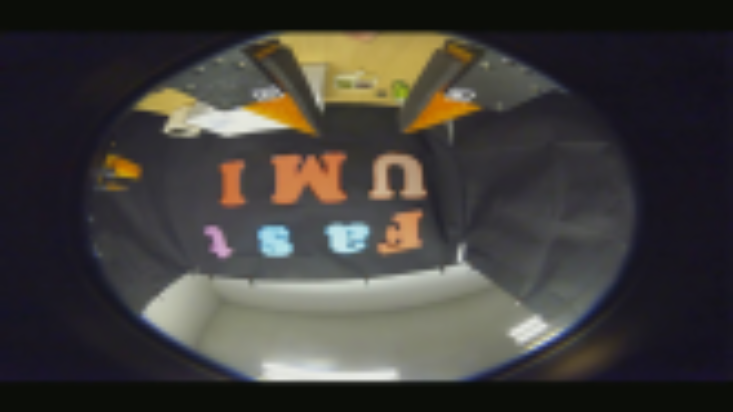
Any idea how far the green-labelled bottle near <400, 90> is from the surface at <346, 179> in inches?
approximately 18.3 inches
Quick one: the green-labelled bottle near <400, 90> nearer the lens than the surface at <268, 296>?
yes
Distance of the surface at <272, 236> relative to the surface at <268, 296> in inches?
approximately 17.0 inches
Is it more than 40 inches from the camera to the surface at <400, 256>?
no
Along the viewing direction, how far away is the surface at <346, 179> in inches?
approximately 30.6 inches
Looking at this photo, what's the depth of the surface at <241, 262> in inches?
approximately 27.3 inches
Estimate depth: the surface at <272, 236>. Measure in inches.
approximately 29.0 inches
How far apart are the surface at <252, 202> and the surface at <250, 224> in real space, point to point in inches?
approximately 4.4 inches
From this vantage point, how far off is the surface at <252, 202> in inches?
approximately 27.2 inches
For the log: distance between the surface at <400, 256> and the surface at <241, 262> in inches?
approximately 31.2 inches
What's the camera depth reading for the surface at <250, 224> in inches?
approximately 27.4 inches
